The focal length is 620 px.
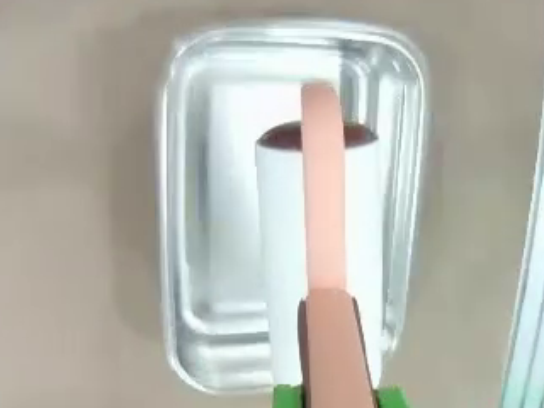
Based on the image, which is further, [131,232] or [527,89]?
[527,89]

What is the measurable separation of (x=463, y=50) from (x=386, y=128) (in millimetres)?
81

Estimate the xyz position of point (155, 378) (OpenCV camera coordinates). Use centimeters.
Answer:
(-7.3, 10.6, 36.6)

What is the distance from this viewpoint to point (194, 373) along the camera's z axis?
0.32m

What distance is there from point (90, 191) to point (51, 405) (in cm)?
13.8

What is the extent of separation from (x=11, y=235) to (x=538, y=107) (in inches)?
13.23

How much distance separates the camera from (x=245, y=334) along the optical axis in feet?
1.19

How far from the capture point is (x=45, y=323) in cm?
34.3

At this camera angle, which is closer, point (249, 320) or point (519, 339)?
point (249, 320)

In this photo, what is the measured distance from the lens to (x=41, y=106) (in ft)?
1.03

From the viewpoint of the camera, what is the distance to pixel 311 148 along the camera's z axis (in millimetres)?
170

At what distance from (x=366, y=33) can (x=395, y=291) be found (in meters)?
0.14

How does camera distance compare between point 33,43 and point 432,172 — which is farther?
point 432,172

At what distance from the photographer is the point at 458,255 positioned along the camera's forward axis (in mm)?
394

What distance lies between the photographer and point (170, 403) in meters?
0.37

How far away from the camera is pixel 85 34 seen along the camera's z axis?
0.31 meters

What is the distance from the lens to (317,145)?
17.0 centimetres

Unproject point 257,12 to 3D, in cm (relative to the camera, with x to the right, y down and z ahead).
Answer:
(-0.9, -10.4, 32.7)

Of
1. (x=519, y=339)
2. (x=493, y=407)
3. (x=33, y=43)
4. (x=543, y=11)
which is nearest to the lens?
(x=33, y=43)

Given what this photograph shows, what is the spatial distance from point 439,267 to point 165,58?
217 mm

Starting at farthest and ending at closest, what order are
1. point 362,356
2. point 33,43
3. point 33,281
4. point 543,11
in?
point 543,11 → point 33,281 → point 33,43 → point 362,356

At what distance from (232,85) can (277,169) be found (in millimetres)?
149

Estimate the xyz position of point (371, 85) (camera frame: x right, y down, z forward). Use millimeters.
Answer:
(54, -66, 336)
